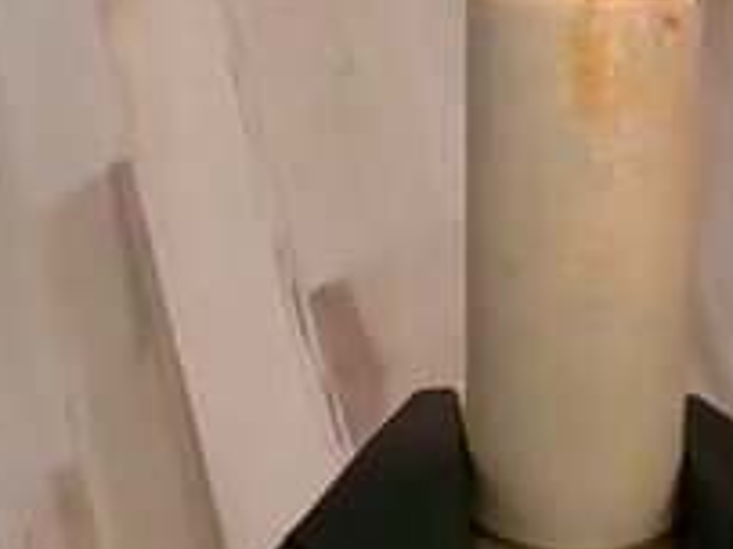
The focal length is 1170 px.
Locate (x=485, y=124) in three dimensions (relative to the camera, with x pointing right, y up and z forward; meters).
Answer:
(0.009, 0.011, 0.085)

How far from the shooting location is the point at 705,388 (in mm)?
211

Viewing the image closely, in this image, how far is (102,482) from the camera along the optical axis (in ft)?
1.026

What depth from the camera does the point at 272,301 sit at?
0.278 metres

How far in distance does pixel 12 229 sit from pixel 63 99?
0.041 meters

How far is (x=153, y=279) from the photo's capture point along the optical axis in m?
0.304

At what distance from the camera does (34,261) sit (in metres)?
0.335

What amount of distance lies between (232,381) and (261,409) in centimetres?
1.2

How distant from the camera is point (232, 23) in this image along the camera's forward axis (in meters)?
0.290

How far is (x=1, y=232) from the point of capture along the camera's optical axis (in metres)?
0.344

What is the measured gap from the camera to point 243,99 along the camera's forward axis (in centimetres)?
28.6

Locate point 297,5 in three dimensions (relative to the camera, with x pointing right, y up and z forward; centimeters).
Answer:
(-1.6, 6.4, 27.6)

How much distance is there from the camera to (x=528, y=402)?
3.40 inches

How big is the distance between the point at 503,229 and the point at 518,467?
1.8 cm

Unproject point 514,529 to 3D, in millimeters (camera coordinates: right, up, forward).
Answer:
(11, -19, 89)
